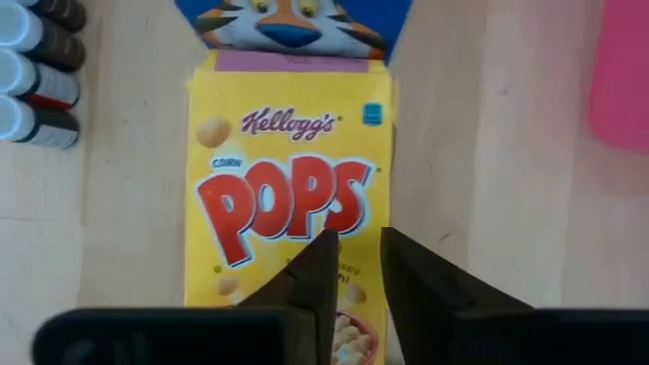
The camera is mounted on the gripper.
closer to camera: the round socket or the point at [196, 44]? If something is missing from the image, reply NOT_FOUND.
NOT_FOUND
Camera-to-point at [341, 51] range?
11.1 cm
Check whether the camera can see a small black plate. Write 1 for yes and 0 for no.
0
Checking: how far is the point at [71, 133] from the point at [551, 39]?
23.3 cm
